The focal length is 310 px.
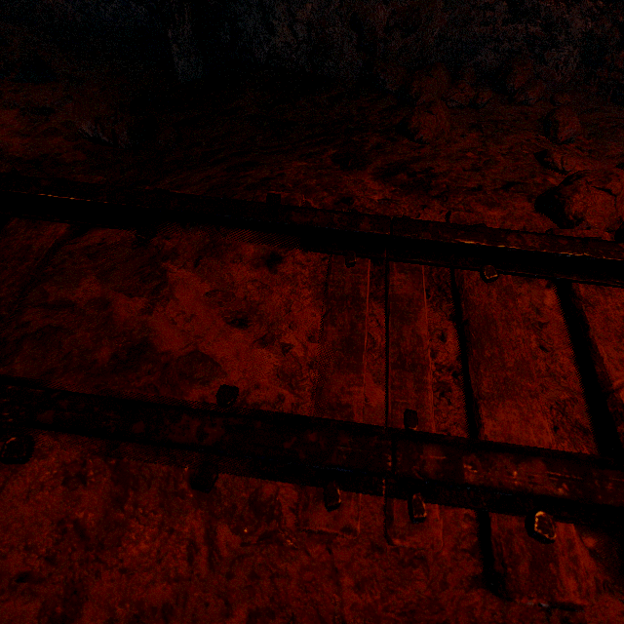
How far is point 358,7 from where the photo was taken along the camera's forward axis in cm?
201

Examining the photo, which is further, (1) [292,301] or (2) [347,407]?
(1) [292,301]

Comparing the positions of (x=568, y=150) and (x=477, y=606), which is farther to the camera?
(x=568, y=150)

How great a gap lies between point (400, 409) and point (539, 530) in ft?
1.21

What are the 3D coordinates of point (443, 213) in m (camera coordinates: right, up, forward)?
(0.53, 0.40, 1.27)

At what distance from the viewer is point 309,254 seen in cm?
111

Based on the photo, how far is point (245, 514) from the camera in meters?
0.70

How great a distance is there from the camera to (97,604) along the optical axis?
605 mm

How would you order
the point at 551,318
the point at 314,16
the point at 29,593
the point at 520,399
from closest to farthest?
1. the point at 29,593
2. the point at 520,399
3. the point at 551,318
4. the point at 314,16

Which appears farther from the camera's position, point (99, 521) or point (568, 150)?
point (568, 150)

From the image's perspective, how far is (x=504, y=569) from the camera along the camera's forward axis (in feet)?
2.20

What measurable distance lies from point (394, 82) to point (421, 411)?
2.19 metres

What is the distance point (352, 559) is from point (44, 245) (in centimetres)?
134

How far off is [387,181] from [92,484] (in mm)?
1467

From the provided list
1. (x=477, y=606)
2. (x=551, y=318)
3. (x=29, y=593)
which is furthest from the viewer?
(x=551, y=318)

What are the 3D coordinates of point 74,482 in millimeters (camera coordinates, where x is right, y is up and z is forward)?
(-547, -392, 719)

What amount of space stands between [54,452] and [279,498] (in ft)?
1.79

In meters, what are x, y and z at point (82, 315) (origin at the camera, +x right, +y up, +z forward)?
(-0.68, -0.01, 0.93)

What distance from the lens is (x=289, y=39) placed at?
216 centimetres

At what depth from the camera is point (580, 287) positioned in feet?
3.49

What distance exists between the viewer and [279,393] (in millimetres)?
847

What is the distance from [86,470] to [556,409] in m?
1.27

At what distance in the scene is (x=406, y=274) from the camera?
1.07m
